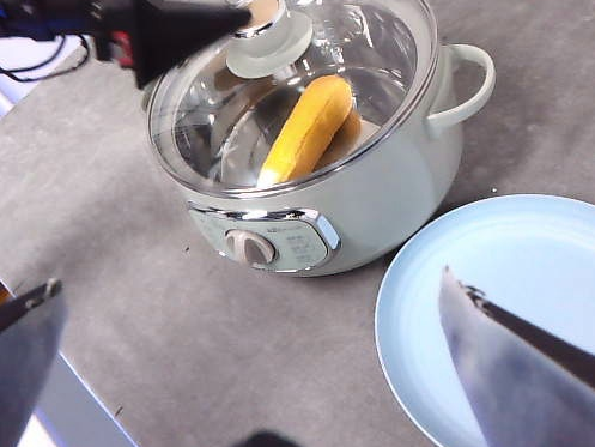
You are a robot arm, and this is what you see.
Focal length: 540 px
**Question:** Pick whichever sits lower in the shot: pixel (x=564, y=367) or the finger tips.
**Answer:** pixel (x=564, y=367)

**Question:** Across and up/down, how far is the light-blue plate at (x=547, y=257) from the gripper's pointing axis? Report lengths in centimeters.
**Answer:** right: 21.2 centimeters, down: 11.5 centimeters

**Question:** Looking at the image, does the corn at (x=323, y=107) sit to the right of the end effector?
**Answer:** yes

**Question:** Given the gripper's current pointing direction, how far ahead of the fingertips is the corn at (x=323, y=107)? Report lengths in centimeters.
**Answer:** approximately 33.4 centimeters

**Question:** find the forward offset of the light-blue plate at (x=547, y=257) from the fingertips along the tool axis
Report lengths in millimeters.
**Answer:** approximately 234 millimeters

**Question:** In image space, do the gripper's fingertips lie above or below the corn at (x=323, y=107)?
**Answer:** below

